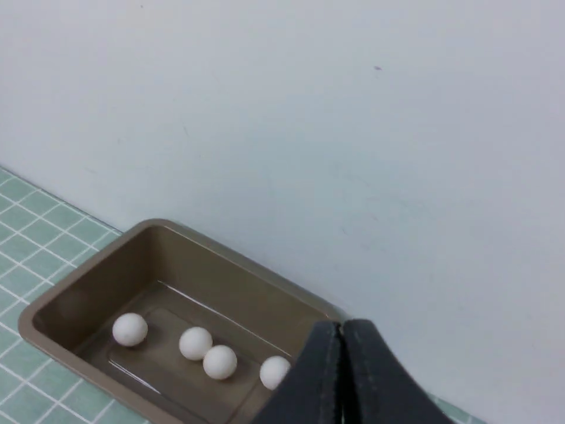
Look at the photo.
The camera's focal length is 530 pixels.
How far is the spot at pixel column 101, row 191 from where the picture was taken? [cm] Around 79.8 centimetres.
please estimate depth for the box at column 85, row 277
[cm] Around 64.4 centimetres.
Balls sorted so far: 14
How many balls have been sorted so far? 14 balls
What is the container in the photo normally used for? Holding or storing things
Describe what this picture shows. A brown box with several white balls inside sits on a green tiled surface in front of a pale wall, with a dark gripper at the bottom edge.
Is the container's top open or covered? Open
